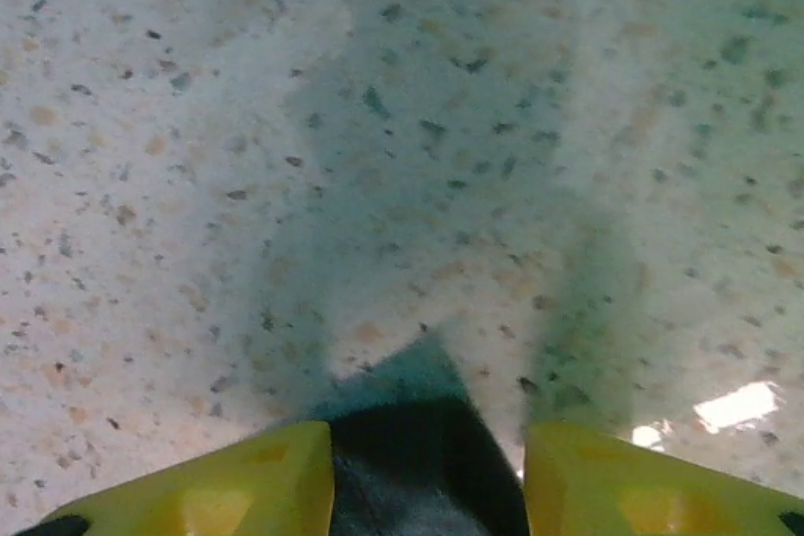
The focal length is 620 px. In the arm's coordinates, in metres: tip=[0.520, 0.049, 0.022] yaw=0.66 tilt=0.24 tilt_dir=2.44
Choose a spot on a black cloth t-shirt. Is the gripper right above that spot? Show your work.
Black cloth t-shirt: at (416, 484)
Spot straight below the gripper: (427, 451)
Offset right in the image ≈ -0.002 m
Offset up in the image ≈ -0.005 m
Image right, in the arm's axes = (cos(yaw), sin(yaw)) = (cos(0.66), sin(0.66)) = (0.790, 0.613)
Image up, in the arm's axes = (-sin(yaw), cos(yaw)) = (-0.613, 0.790)
Move = offset right · image right + offset up · image up = -0.002 · (0.790, 0.613) + (-0.005) · (-0.613, 0.790) = (0.001, -0.005) m
Target = tip + move = (0.520, 0.049) + (0.001, -0.005) = (0.521, 0.044) m
Distance to move = √(0.001² + (-0.005)²) = 0.005 m
Lined up (within 0.02 m)? 0.005 < 0.02, so yes
